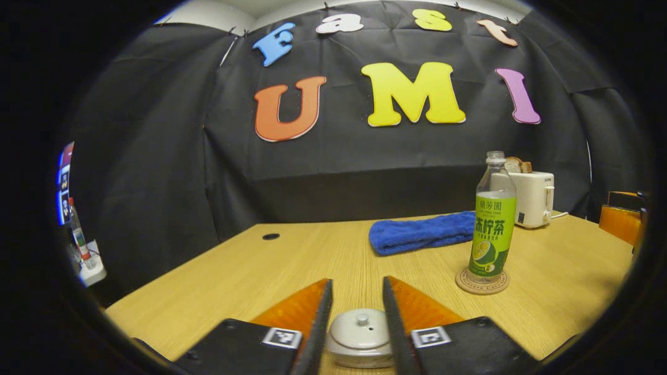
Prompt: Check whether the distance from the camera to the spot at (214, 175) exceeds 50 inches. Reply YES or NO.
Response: NO

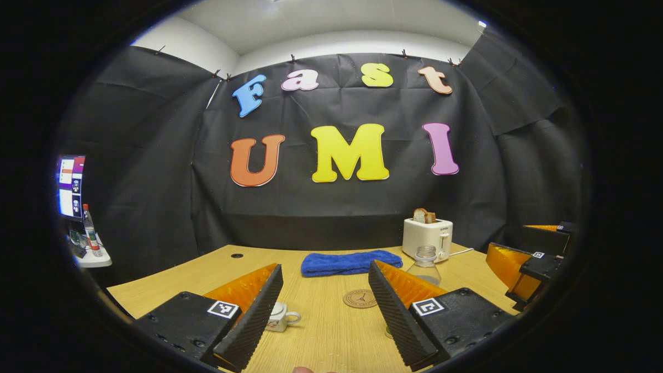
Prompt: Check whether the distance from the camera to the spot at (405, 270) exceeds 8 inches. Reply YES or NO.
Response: YES

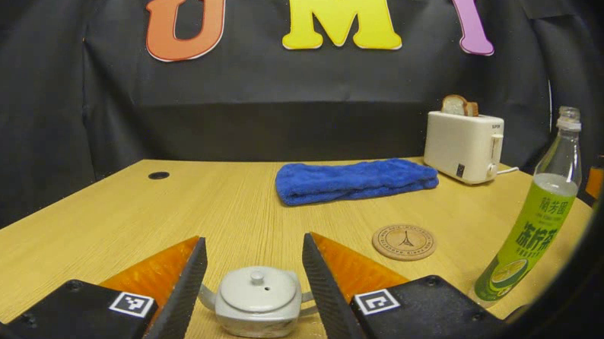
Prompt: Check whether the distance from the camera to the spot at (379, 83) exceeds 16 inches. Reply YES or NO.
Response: YES

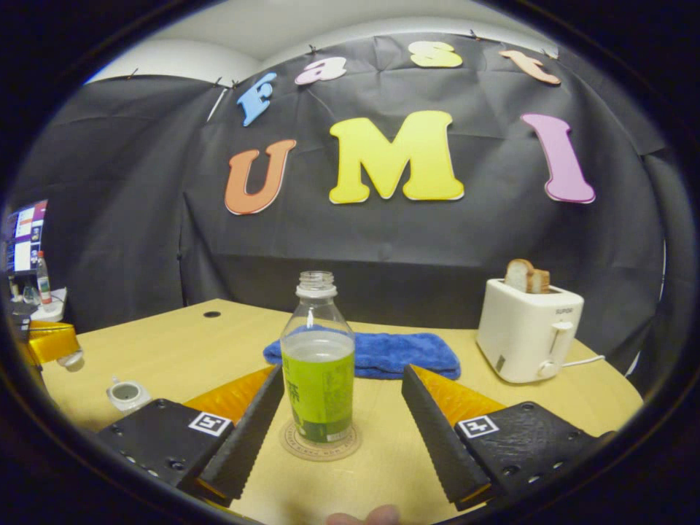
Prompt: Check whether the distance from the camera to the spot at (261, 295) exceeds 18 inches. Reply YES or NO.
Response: YES

